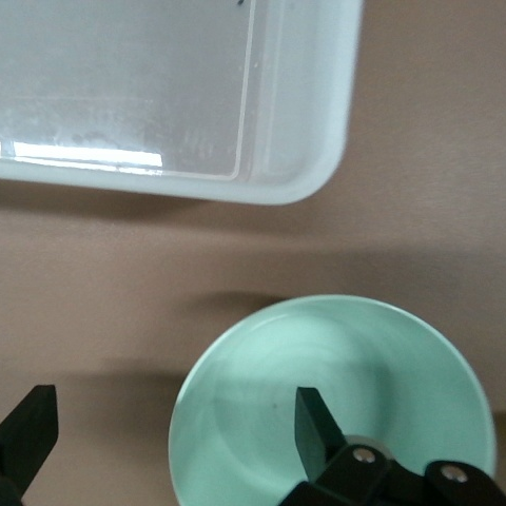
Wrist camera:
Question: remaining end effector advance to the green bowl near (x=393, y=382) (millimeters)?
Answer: About 24 mm along the axis.

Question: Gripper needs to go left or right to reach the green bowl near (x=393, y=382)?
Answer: Right, as far as I can tell.

